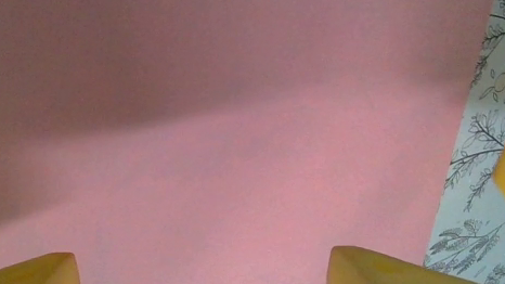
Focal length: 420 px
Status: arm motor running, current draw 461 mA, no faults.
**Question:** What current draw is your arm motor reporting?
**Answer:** 461 mA

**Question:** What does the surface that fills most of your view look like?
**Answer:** A plain, flat pink surface

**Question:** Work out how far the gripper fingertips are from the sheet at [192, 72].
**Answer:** 0.052 m.

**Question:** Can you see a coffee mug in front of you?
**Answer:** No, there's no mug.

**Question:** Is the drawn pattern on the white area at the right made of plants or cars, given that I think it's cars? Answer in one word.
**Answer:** Plants

